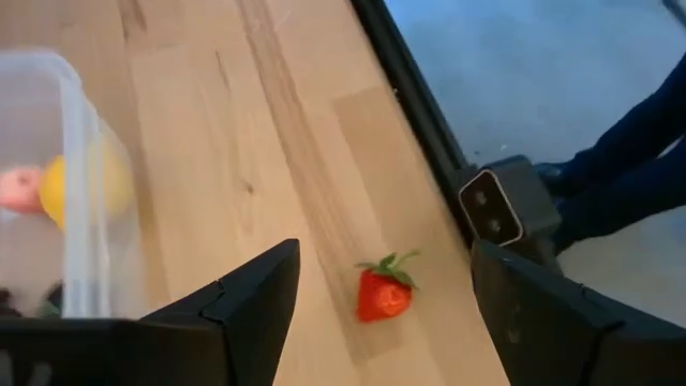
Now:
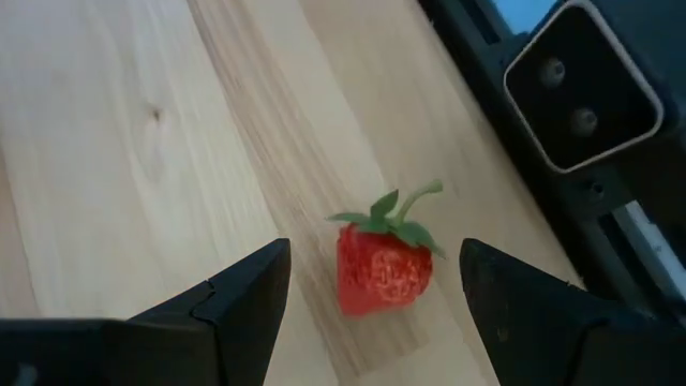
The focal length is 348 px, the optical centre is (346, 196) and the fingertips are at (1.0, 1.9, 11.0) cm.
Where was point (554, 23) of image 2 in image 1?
[481, 176]
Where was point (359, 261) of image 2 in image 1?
[373, 288]
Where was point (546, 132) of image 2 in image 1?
[478, 226]
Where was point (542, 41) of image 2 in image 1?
[476, 182]
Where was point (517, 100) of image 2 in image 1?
[465, 206]
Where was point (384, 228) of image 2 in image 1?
[387, 273]
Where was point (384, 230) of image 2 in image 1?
[387, 274]
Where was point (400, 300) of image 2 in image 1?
[393, 315]
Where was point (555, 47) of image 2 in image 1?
[482, 187]
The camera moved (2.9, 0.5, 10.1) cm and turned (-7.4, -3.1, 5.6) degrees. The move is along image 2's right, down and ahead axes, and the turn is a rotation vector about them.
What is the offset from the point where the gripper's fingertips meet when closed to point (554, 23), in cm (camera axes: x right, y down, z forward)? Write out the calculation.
In image 1: (481, 176)
Lens distortion: small
With the camera's turn undone = (481, 176) rotated by (7.4, 3.1, -5.6) degrees = (501, 115)
Disparity in y = 115 - 23 = 92 px
Pixels from centre = 115 - 196 = -81 px
Depth = (focal length * move down - pixels from centre * move ahead) / disparity = (348 * 0.5 - (-81) * 10.1) / 92 = (174 - (-818.1)) / 92 = 992.1 / 92 = 10.8 cm
Right of the camera: about 6.6 cm
Down from the camera: about -5.5 cm
From the fingertips = (right, down, depth) - fingertips = (6.6, -5.5, 10.8) - (1.0, 1.9, 11.0) = (5.6, -7.4, -0.2) cm
Between the fingers? no
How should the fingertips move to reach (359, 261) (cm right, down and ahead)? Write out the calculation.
In image 1: (373, 288)
Lens distortion: small
With the camera's turn undone = (373, 288) rotated by (7.4, 3.1, -5.6) degrees = (398, 238)
Disparity in x = 398 - 359 = 39 px
Pixels from centre = 398 - 346 = 52 px
Depth = (focal length * move right - pixels from centre * move ahead) / disparity = (348 * 2.9 - 52 * 10.1) / 39 = (1009.2 - 525.2) / 39 = 484 / 39 = 12.4 cm
Right of the camera = (x - centre x) * depth / focal length = (359 - 346) * 12.4 / 348 = 0.5 cm
Down from the camera = (y - centre y) * depth / focal length = (261 - 196) * 12.4 / 348 = 2.3 cm
From the fingertips = (right, down, depth) - fingertips = (0.5, 2.3, 12.4) - (1.0, 1.9, 11.0) = (-0.5, 0.4, 1.4) cm
Between the fingers? maybe
